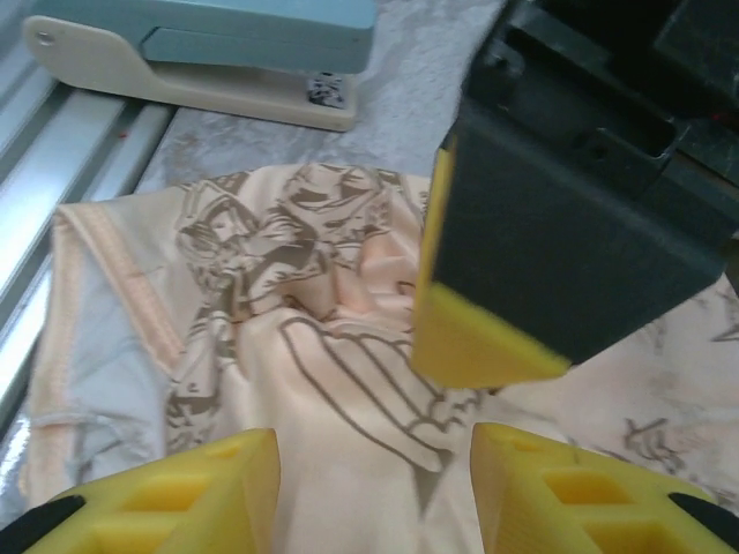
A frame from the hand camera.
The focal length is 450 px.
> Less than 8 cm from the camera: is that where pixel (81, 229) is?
No.
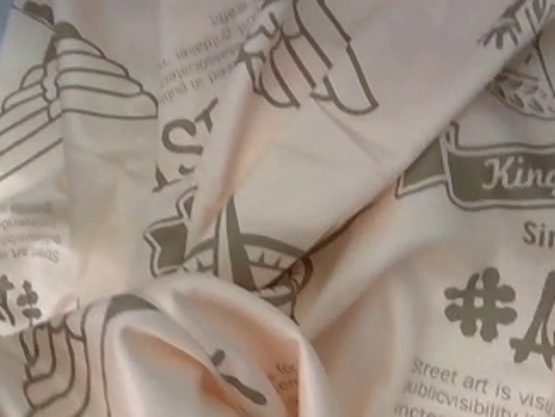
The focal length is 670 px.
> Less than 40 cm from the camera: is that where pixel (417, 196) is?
Yes.
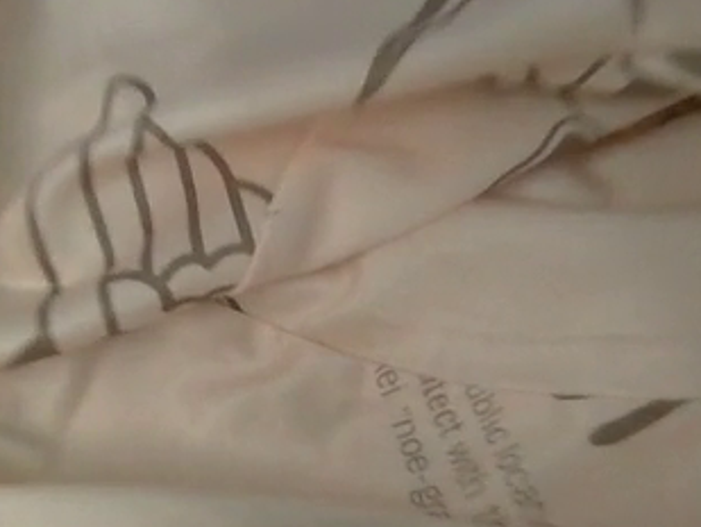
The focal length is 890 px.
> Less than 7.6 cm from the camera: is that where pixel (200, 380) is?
No.
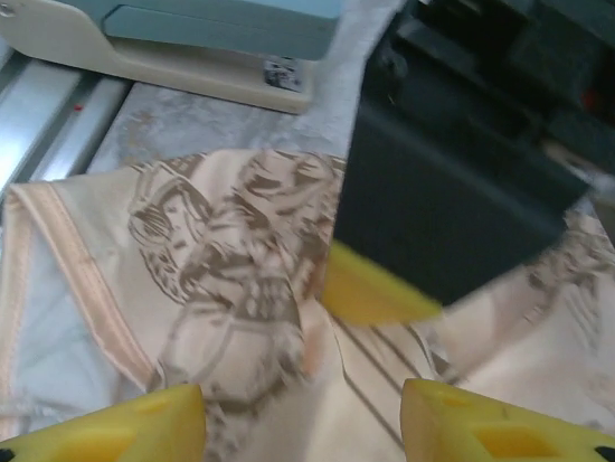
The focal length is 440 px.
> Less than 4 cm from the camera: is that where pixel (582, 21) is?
No.
